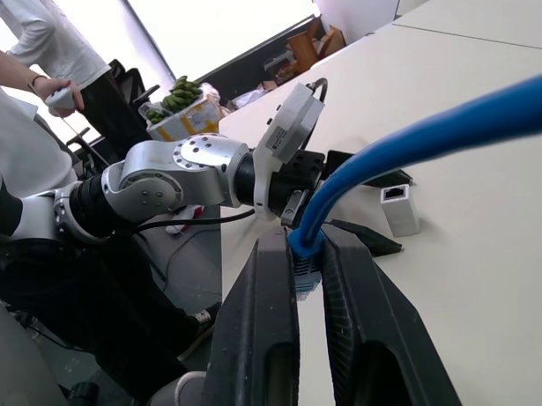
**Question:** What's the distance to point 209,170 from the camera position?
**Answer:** 0.317 m

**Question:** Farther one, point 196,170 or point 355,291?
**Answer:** Point 196,170

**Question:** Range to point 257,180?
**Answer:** 0.303 m

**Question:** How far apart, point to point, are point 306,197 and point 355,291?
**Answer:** 0.241 m

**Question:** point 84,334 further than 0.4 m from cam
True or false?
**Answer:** True

